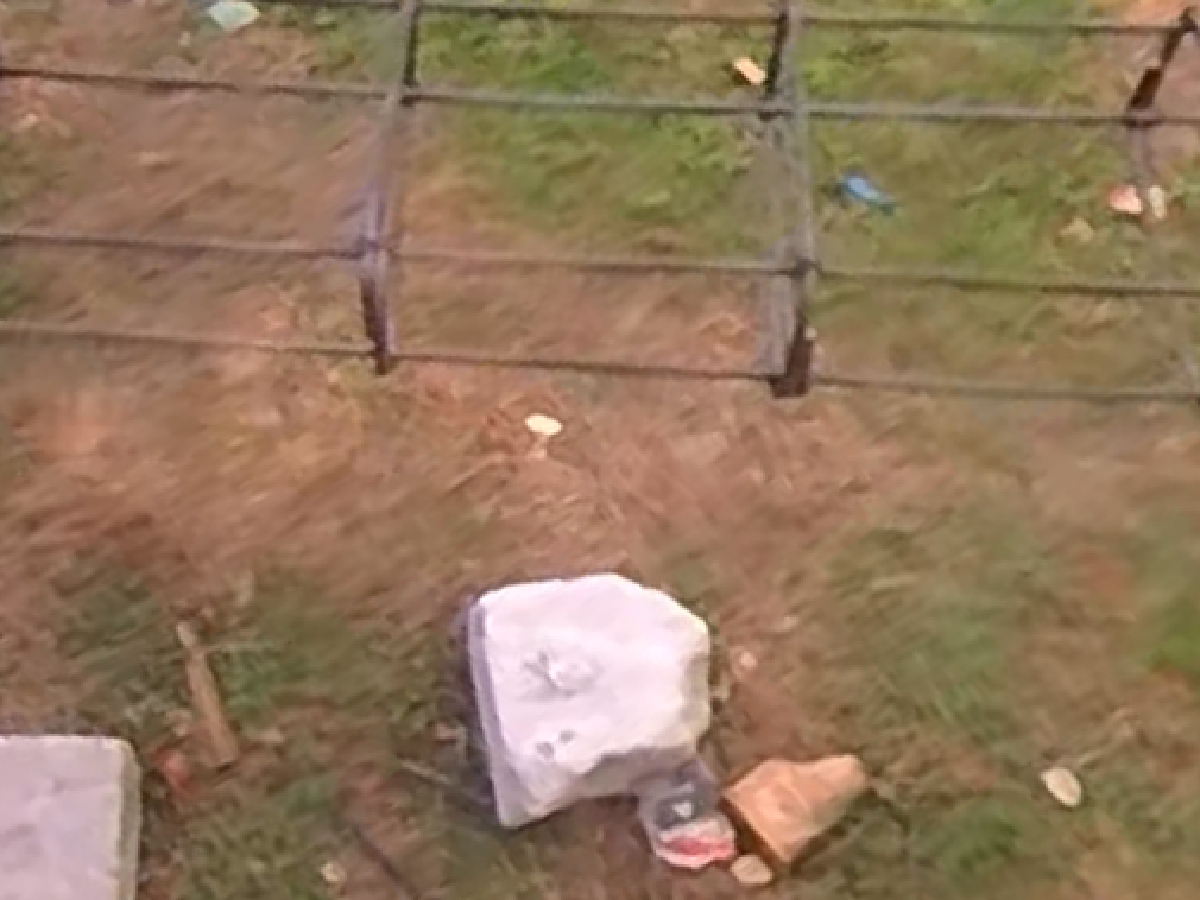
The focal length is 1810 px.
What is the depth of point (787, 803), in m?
1.558
